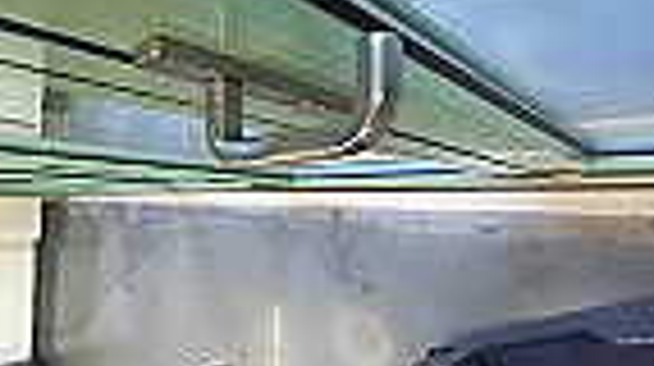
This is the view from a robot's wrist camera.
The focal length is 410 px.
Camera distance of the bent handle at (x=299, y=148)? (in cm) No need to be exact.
The bent handle at (x=299, y=148) sits 22 centimeters from the camera.
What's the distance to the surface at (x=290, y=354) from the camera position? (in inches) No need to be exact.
The surface at (x=290, y=354) appears at a camera distance of 65 inches.
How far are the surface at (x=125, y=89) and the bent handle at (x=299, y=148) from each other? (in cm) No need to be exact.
The surface at (x=125, y=89) and the bent handle at (x=299, y=148) are 17 centimeters apart.
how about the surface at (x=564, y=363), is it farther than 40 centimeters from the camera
yes
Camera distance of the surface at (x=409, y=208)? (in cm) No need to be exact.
The camera sees the surface at (x=409, y=208) at a depth of 137 centimeters.
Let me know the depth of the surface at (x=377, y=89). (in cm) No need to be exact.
The camera is separated from the surface at (x=377, y=89) by 18 centimeters.
